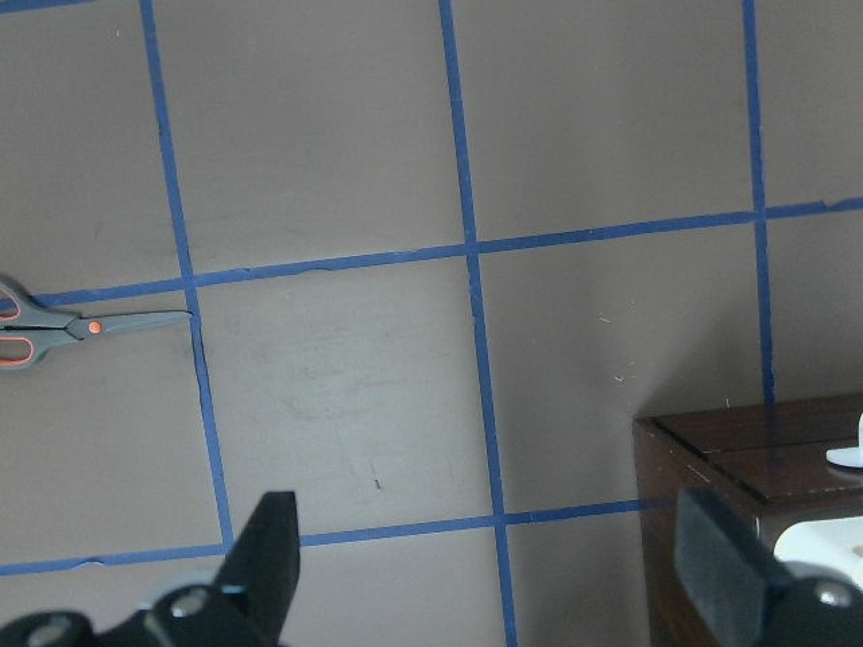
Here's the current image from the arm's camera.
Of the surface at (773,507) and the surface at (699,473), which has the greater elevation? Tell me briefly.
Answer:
The surface at (773,507) is higher.
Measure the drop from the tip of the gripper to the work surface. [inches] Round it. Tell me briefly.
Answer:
I'd estimate 15 inches.
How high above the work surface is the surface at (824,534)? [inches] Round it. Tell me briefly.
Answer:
It's 8 inches up.
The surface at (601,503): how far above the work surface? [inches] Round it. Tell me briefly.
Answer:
It's 0 inches up.
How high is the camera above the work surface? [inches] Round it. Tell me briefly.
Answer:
It's 21 inches up.
